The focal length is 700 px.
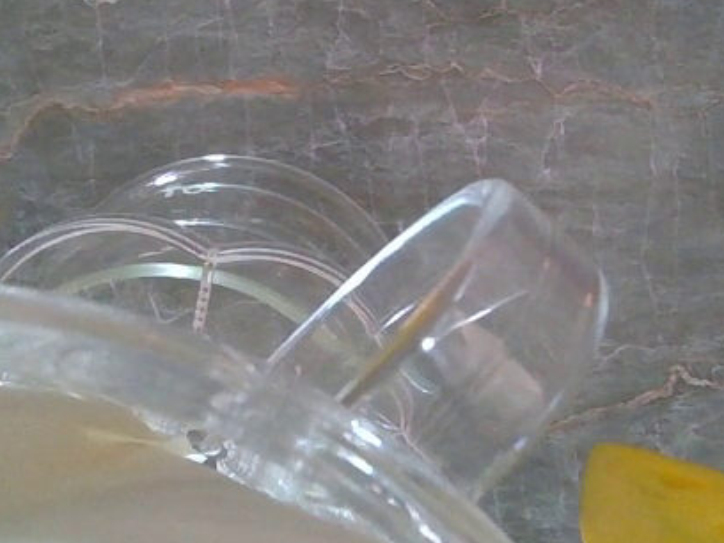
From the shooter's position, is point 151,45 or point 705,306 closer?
point 151,45

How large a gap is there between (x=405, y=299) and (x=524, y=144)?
6.0cm

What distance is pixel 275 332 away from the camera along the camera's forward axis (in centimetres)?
22.0

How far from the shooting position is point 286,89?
0.674 feet

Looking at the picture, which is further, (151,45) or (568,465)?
(568,465)

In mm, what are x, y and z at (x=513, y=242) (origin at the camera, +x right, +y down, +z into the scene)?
(47, -9, 214)

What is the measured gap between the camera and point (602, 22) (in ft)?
0.671

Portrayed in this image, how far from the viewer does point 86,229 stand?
210 mm

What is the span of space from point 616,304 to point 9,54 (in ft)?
0.660

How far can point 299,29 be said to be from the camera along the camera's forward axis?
0.202 m

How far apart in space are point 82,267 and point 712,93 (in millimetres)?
202

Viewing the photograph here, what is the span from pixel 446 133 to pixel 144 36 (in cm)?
9.5

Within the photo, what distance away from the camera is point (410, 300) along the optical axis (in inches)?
8.53

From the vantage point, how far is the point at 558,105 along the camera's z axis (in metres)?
0.209

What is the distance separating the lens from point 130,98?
20.4cm

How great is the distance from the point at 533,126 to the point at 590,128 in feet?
0.059

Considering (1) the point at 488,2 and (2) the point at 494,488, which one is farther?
(2) the point at 494,488

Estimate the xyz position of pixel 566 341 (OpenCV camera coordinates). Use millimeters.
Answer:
(65, 22, 222)

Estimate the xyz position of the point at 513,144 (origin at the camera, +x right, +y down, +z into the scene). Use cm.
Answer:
(4.7, -3.9, 21.1)

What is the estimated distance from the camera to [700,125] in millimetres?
212

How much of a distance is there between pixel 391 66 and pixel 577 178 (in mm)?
68
